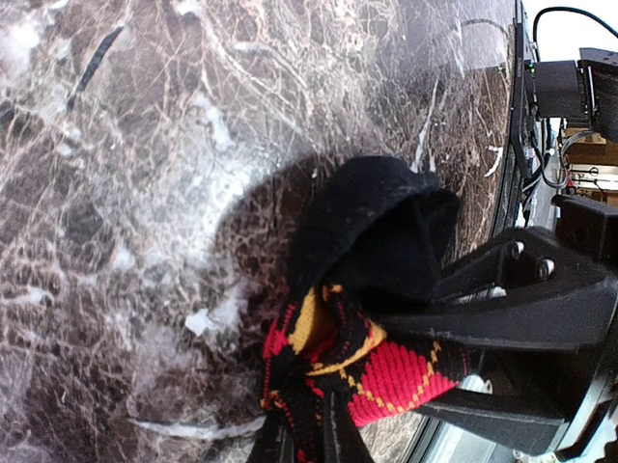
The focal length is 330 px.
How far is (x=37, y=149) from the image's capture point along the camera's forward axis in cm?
4.9

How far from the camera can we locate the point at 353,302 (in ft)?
0.288

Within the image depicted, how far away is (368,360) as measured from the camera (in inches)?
3.41

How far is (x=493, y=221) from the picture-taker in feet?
0.726

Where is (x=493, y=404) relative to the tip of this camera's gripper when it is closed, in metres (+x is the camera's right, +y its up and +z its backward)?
(0.067, -0.007, -0.001)

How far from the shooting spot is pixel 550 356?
0.095 meters

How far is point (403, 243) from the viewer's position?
0.093 metres

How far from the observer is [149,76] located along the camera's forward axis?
62mm

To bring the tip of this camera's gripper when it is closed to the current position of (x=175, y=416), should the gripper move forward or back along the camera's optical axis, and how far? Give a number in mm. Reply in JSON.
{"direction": "back", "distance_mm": 19}

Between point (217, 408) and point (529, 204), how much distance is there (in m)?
0.370

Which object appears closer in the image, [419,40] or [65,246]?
[65,246]

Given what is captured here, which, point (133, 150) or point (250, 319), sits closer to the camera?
point (133, 150)

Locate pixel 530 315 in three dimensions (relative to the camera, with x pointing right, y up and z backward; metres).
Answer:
(0.066, -0.024, -0.077)

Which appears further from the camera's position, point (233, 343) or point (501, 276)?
point (501, 276)

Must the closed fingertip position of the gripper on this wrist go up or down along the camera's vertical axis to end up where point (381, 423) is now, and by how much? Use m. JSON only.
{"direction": "down", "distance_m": 0.043}

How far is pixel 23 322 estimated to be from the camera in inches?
1.94

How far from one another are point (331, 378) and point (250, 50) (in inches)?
3.59

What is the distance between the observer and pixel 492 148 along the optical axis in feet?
0.687

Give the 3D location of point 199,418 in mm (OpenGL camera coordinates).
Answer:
(-28, -51, -79)

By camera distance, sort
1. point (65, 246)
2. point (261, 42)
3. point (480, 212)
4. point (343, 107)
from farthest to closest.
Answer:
point (480, 212), point (343, 107), point (261, 42), point (65, 246)

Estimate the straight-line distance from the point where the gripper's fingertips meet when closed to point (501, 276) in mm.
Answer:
92

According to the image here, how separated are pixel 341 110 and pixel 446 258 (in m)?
0.104

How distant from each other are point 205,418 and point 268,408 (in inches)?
0.72

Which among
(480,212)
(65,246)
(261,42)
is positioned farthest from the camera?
(480,212)

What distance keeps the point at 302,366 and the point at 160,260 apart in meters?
0.046

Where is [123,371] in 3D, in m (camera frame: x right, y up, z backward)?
(-0.041, -0.032, -0.064)

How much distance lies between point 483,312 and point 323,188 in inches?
2.30
